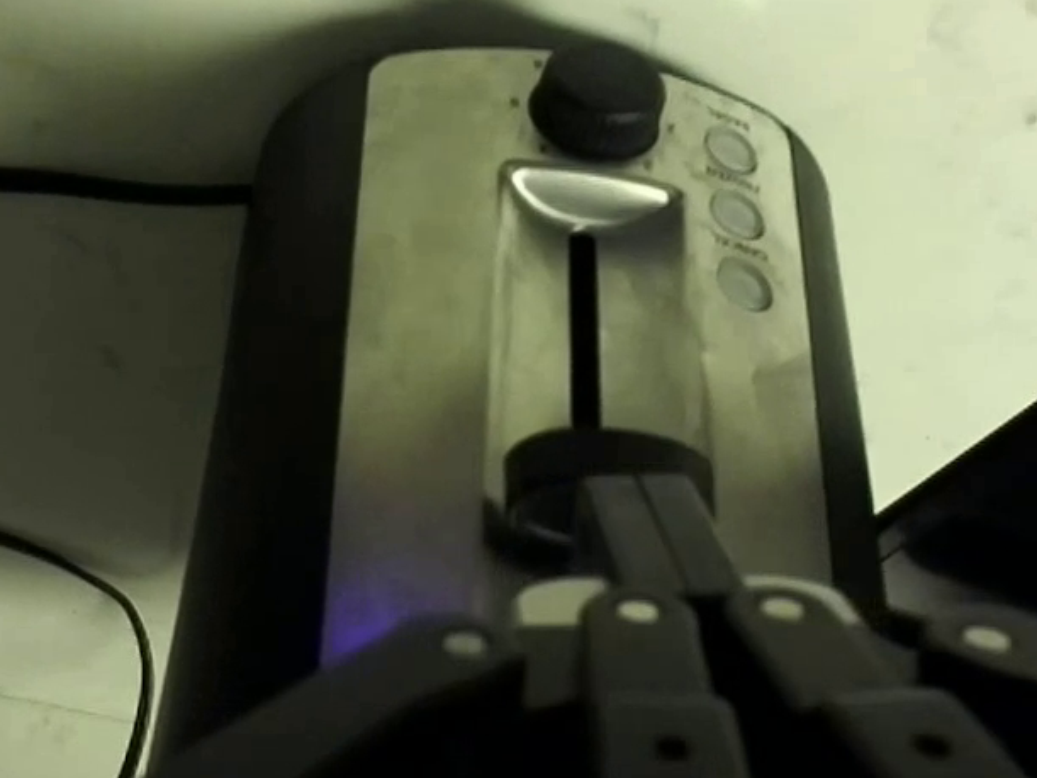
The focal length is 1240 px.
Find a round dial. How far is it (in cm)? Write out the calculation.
Location: (598, 101)
Endpoints: (535, 86), (660, 117)
Apparent size = √((660 - 535)² + (117 - 86)²) = 129 px
Actual size ≈ 2.8 cm
Depth = focal length · actual size / apparent size = 1240 · 2.8 / 129 = 26.9 cm
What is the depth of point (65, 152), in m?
0.350
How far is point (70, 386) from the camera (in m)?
0.441
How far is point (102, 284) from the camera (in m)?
0.395
